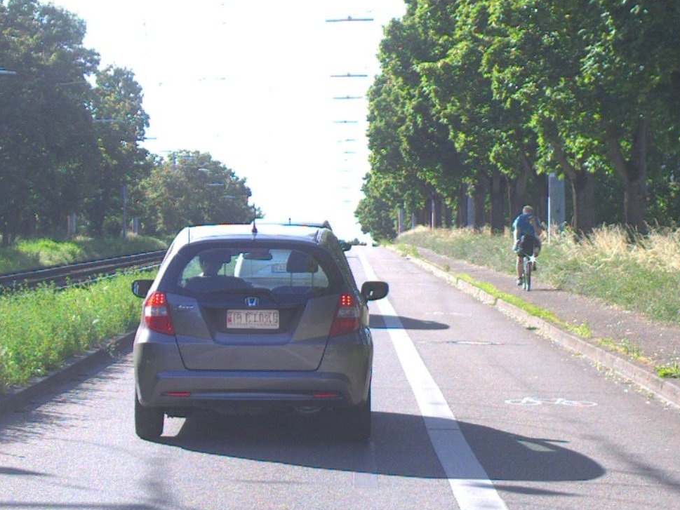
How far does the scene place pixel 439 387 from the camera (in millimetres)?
22445

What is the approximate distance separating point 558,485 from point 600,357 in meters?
13.8

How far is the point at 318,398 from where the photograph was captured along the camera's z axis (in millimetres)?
15835

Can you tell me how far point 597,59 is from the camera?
47.3 metres

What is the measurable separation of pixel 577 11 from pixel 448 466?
88.6 ft

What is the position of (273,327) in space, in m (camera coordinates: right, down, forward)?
(-0.44, 0.48, 15.80)

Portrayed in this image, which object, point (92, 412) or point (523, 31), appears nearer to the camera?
point (92, 412)

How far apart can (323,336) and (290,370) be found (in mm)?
310

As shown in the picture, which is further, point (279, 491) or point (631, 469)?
point (631, 469)

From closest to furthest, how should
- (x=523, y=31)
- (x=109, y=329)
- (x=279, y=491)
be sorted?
(x=279, y=491), (x=109, y=329), (x=523, y=31)

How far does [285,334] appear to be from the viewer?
52.0 ft

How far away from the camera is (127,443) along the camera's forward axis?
16.3 m

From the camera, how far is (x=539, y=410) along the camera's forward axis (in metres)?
20.1

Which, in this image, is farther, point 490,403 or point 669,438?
point 490,403

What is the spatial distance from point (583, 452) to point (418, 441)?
1285mm

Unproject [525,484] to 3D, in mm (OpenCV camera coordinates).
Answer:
(1111, 1372, 14499)

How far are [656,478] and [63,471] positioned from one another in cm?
367

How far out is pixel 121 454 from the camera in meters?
15.9

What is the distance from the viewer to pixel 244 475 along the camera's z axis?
1467 cm

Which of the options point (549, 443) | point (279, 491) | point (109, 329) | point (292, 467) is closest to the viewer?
point (279, 491)

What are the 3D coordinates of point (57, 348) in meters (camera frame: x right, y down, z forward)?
(-2.58, 0.85, 21.85)

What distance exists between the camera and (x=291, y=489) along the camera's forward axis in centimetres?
1404

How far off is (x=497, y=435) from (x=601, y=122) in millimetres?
32508
